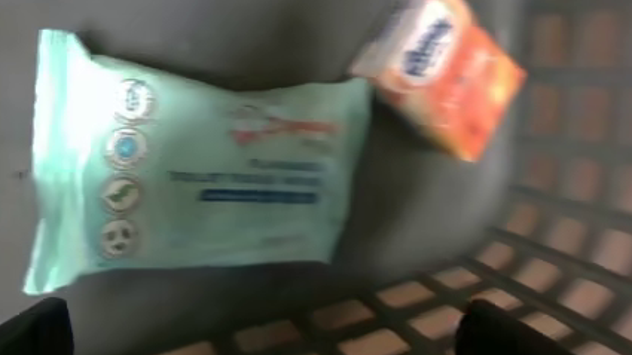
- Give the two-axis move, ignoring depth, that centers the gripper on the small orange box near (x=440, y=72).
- 78 mm right / 14 mm up
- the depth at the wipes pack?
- 179 mm
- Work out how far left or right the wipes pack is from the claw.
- 24 mm left
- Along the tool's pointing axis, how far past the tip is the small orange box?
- 130 mm
